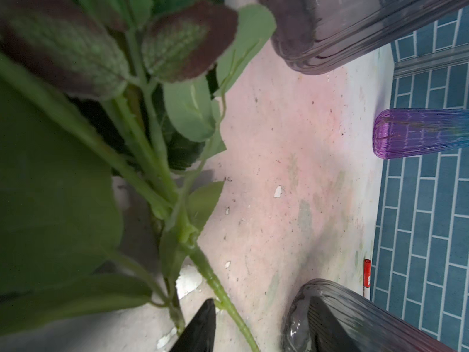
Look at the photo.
| fingertips to the green stem seen at column 217, row 287 (inches) | 1.9 |
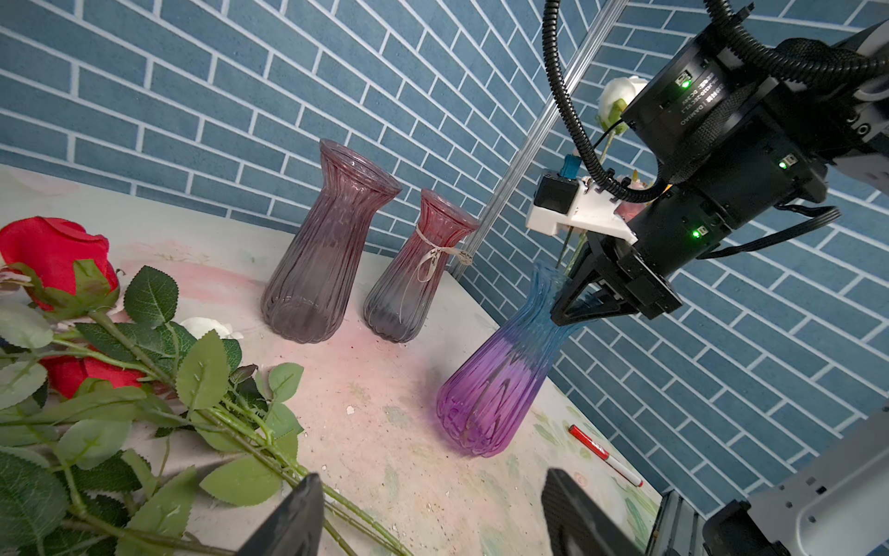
| fingertips to the pink vase seen at column 310, row 284 (inches) | 12.2 |
